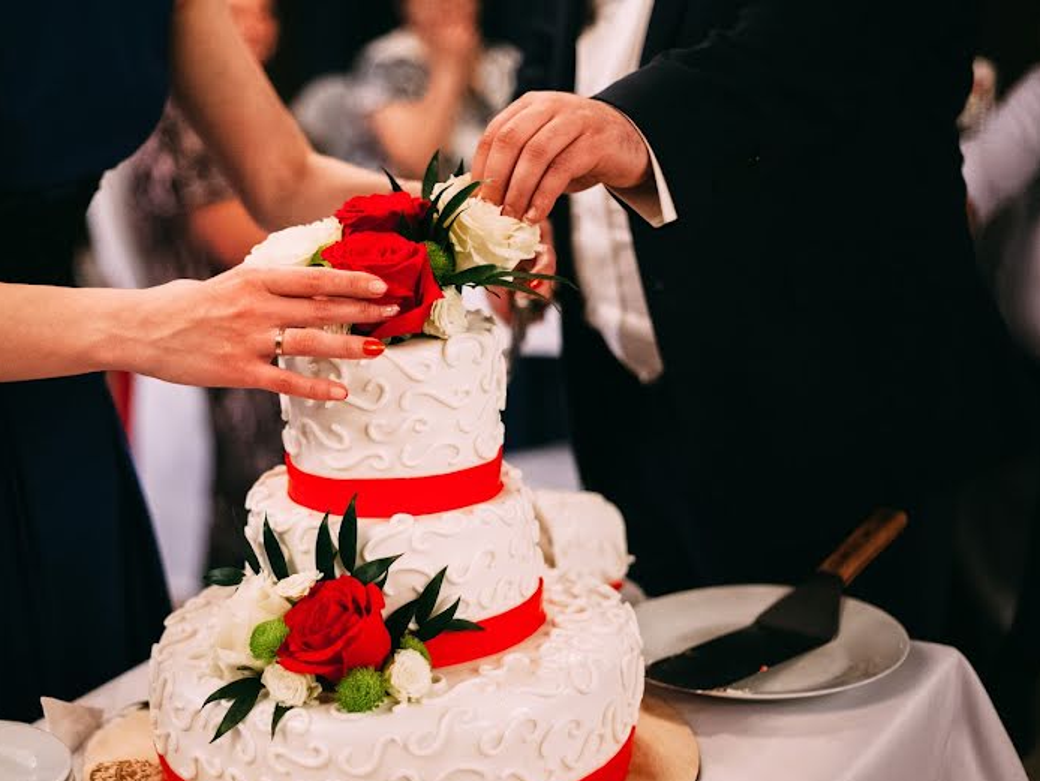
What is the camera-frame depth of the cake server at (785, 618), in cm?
189.9
